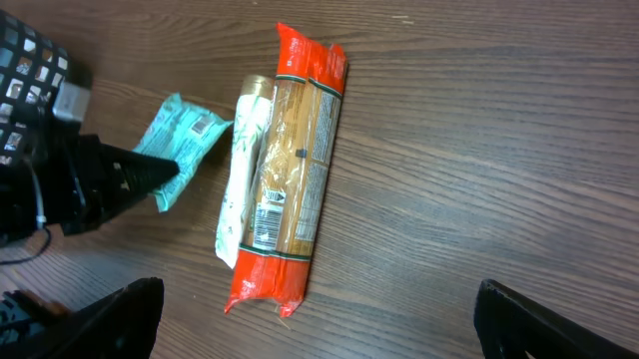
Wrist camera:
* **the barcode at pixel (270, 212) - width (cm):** 2.5
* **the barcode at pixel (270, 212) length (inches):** 1.7
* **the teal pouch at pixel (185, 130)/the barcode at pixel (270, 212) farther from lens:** teal pouch
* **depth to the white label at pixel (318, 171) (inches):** 13.6
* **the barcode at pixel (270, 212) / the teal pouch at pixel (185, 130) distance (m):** 0.157
